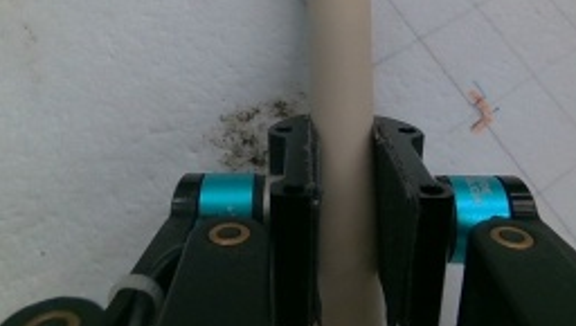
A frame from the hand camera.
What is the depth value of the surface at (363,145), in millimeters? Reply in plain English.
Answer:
Relative to the camera, the surface at (363,145) sits at a depth of 93 mm.
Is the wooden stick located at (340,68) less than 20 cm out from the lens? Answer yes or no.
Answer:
yes
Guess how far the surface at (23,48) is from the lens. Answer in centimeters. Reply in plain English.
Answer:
Relative to the camera, the surface at (23,48) sits at a depth of 12.0 cm.
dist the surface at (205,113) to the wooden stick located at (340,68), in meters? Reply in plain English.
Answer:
In the real scene, the surface at (205,113) and the wooden stick located at (340,68) are separated by 0.040 m, point to point.
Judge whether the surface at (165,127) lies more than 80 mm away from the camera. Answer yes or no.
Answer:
yes
